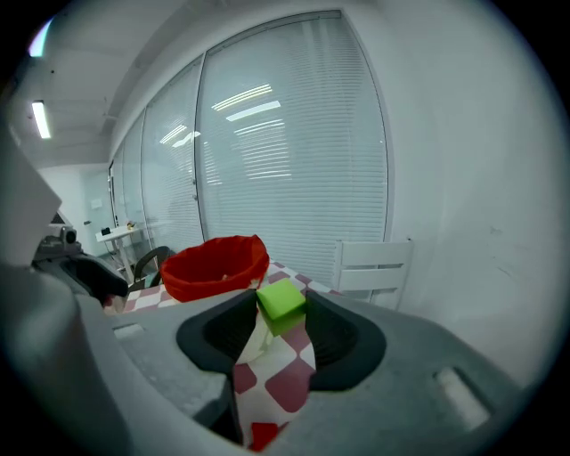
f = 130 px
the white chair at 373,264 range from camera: 51.4cm.
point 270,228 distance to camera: 70.9cm.
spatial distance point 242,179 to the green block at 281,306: 71.9cm.
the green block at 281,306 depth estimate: 9.4cm.
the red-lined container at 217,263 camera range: 28.8cm.
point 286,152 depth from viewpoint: 59.7cm.
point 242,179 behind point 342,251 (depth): 16.9cm.
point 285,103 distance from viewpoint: 53.4cm.
